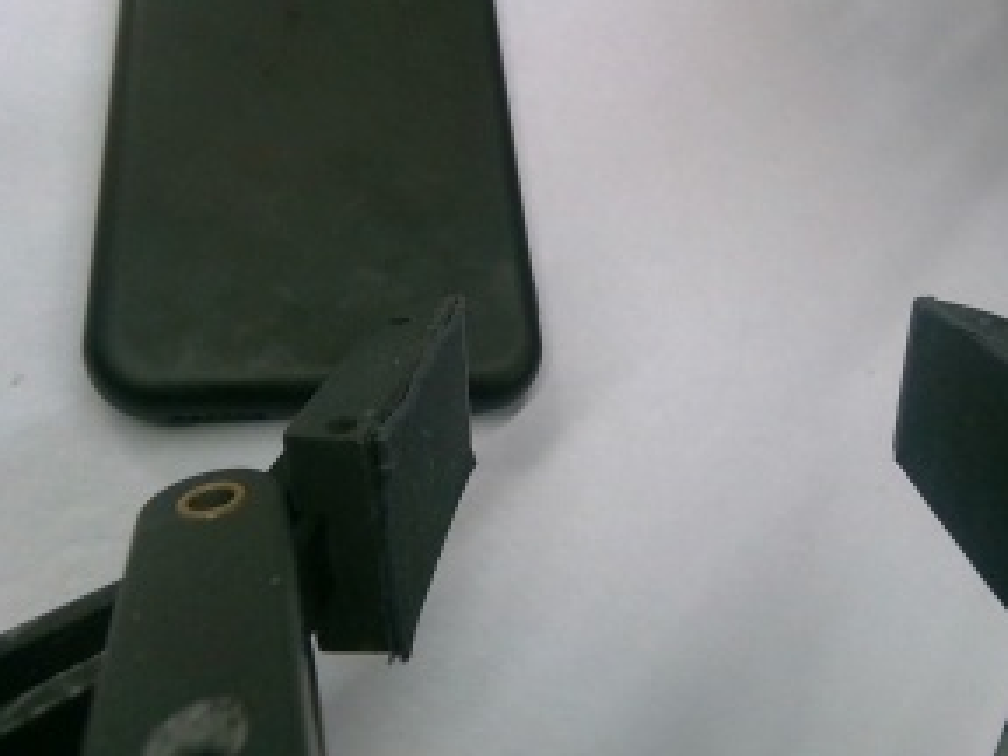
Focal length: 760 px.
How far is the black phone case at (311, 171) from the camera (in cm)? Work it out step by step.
Physical span ≈ 7.5 cm
Opposite edges: (106, 171), (512, 171)
Span in pixels = 512 - 106 = 406 px
Depth = focal length · physical span / span in pixels = 760 · 7.5 / 406 = 14.0 cm
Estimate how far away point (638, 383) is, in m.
0.17
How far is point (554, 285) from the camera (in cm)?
16.8
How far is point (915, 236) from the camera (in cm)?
22.1
